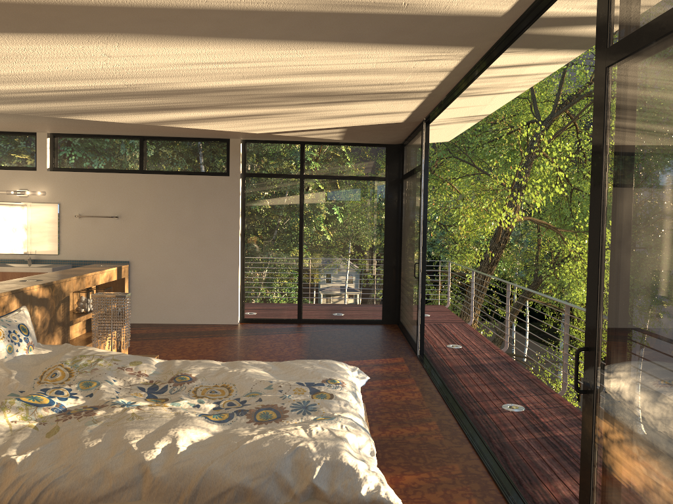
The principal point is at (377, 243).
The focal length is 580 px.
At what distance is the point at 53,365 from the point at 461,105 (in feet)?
13.2

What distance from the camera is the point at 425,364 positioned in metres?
5.78

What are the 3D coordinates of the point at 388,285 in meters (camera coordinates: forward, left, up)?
(8.02, -0.15, -0.58)

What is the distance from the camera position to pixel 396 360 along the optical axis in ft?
19.6

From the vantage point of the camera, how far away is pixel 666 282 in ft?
5.33

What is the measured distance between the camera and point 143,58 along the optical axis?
2791 mm

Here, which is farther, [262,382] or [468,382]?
[468,382]

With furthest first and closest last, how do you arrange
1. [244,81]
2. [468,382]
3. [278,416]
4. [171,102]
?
1. [468,382]
2. [171,102]
3. [244,81]
4. [278,416]

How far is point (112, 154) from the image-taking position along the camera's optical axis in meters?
7.66

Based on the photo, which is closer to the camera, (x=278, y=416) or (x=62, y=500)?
(x=62, y=500)

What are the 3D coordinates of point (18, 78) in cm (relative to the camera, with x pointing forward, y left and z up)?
(285, 176, 81)

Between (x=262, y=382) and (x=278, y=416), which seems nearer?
(x=278, y=416)

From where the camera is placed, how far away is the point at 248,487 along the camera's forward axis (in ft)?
6.48

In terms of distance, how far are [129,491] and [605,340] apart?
1.69 m

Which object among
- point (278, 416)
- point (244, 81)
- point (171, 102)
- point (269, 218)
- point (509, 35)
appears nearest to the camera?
point (278, 416)

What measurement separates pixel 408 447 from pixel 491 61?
2.53 metres

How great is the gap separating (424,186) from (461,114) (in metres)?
0.84

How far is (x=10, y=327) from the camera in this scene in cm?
306

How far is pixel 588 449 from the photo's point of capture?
2.08 metres

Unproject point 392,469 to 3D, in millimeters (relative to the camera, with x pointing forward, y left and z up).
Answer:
(3355, -85, -1309)

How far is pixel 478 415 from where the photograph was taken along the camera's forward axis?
4.31 metres

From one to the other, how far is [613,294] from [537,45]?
2185 millimetres

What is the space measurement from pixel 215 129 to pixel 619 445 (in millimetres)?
4123
